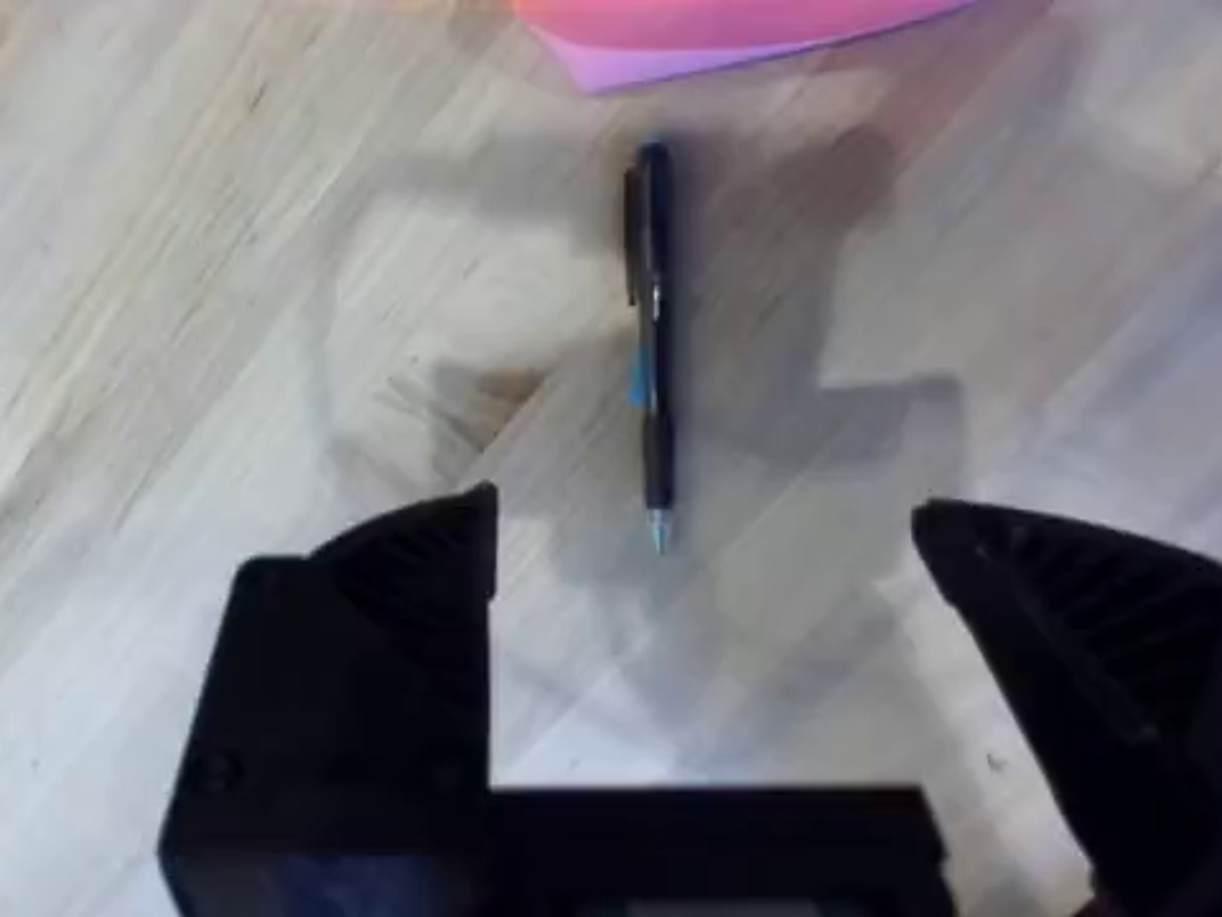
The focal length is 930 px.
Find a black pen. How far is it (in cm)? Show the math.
Position in the image: (650, 345)
Edge pixels: (649, 143), (649, 513)
Apparent size = 513 - 143 = 370 px
Real size: about 12.9 cm
Depth = focal length * real size / apparent size = 930 * 12.9 / 370 = 32.4 cm
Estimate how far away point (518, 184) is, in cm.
33.3
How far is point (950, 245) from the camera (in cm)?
32.0
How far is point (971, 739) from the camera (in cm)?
34.7
